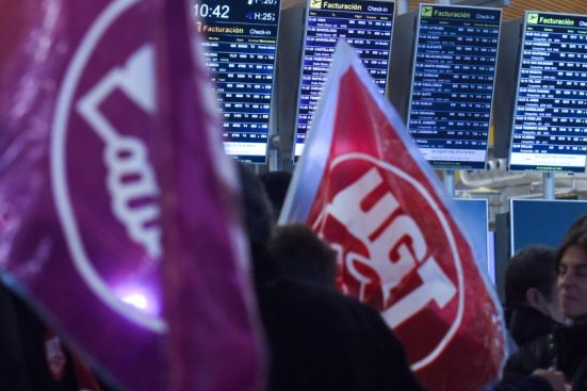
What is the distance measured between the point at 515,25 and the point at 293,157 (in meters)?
2.09

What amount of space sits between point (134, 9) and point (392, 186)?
180 cm

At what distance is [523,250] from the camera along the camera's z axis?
464 centimetres

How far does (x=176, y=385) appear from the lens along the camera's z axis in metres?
1.70

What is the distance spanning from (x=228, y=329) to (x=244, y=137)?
701 centimetres

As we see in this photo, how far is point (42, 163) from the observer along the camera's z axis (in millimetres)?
1845

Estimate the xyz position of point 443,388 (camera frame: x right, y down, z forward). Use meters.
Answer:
(0.36, 0.46, 3.46)

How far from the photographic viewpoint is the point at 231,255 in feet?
5.72

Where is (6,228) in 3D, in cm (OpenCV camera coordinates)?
(-36, 4, 183)

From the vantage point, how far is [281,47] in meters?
9.15

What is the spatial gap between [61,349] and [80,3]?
107 centimetres

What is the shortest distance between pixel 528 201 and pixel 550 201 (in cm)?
25

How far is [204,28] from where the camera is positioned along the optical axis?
8.85 m

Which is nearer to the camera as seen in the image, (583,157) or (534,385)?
(534,385)

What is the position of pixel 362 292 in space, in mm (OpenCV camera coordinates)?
(168, 235, 3551)

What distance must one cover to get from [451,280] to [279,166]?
5438 millimetres

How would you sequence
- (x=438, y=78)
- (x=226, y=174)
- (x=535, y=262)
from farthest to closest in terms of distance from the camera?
1. (x=438, y=78)
2. (x=535, y=262)
3. (x=226, y=174)

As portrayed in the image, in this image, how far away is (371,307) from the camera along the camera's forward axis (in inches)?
116

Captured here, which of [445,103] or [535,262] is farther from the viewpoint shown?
[445,103]

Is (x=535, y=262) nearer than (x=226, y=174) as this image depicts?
No

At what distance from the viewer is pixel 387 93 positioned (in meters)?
9.57

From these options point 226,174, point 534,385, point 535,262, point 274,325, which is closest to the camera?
point 226,174

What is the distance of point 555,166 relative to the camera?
9.92 metres
